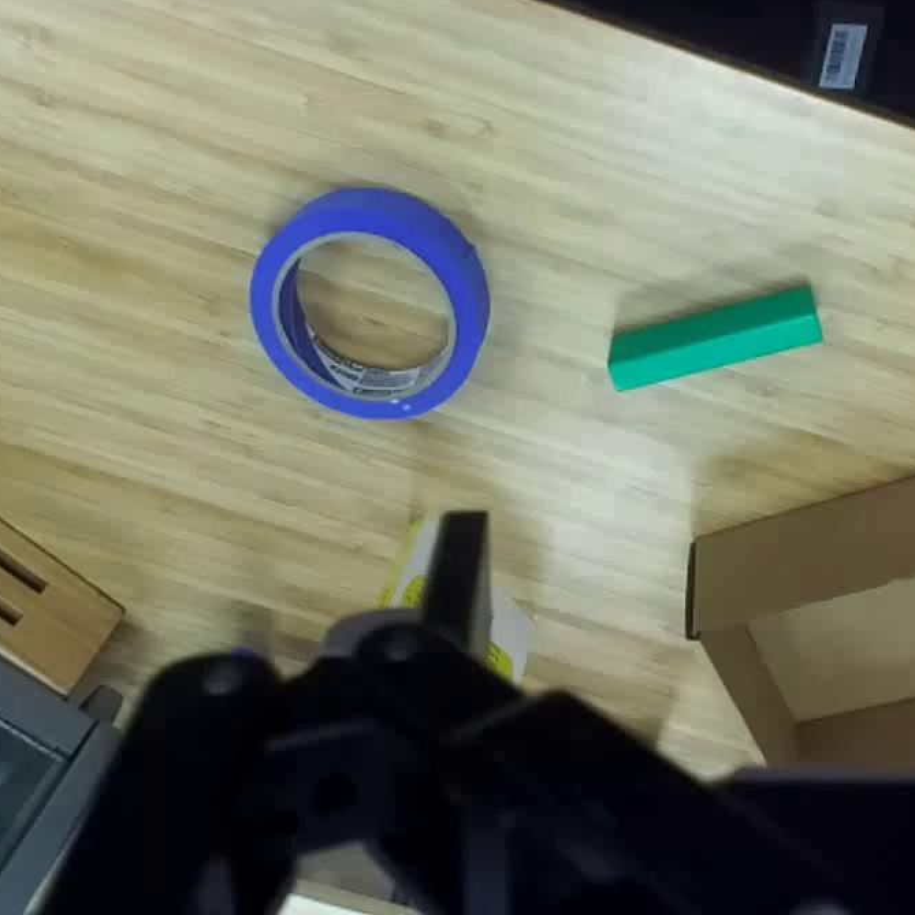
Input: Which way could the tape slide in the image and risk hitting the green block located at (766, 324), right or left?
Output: right
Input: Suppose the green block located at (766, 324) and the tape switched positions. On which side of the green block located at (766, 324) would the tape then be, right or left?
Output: right
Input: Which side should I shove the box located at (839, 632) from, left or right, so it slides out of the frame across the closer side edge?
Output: left
